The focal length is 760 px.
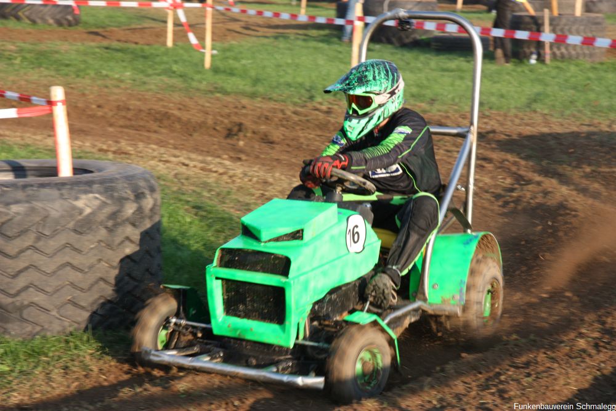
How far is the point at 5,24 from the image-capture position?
1816cm

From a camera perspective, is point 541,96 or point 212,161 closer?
point 212,161

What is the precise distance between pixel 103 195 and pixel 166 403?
4.44 ft

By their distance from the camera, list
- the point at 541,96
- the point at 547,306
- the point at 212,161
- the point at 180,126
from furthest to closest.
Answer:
the point at 541,96 > the point at 180,126 > the point at 212,161 > the point at 547,306

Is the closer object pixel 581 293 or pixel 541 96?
pixel 581 293

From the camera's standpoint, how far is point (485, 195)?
8625 mm

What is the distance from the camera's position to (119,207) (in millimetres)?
4504

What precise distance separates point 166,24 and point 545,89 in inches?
448

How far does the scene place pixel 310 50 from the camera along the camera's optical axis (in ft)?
56.9

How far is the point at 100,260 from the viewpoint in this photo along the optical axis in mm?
4469

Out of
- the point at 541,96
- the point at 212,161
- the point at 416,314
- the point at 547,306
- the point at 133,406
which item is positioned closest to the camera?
the point at 133,406

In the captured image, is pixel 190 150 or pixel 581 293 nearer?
pixel 581 293

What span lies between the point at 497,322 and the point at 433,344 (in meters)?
0.48

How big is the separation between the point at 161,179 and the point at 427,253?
4192mm

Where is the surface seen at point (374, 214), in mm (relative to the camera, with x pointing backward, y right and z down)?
(-4965, 432, 56)

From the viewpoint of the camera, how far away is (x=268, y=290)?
389 cm

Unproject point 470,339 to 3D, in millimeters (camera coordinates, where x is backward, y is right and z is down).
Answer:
(-4941, 1059, 873)

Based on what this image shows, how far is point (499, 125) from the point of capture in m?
11.4

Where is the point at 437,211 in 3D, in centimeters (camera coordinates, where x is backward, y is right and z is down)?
(-469, 80, 4)

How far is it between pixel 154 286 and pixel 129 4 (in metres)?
12.9

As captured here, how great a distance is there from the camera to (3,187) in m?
4.29

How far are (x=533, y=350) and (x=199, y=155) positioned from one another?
5.82 meters

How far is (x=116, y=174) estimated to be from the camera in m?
4.79
